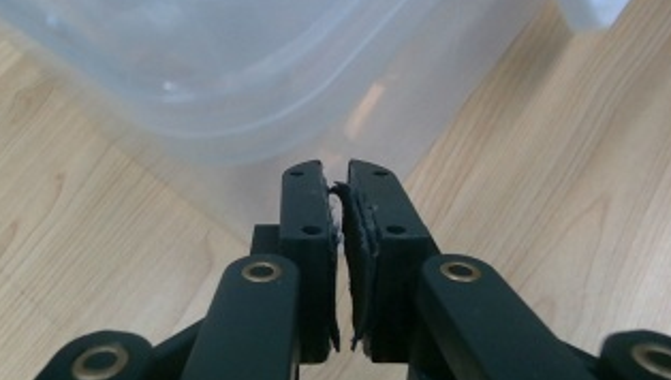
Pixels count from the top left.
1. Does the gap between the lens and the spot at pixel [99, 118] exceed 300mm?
no
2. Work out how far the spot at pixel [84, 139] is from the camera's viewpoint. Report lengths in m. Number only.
0.245
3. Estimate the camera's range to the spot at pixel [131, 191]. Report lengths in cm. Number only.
22.4
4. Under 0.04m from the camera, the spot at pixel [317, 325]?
no
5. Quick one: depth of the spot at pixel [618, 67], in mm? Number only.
219
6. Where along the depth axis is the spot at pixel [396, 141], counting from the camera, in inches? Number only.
8.4
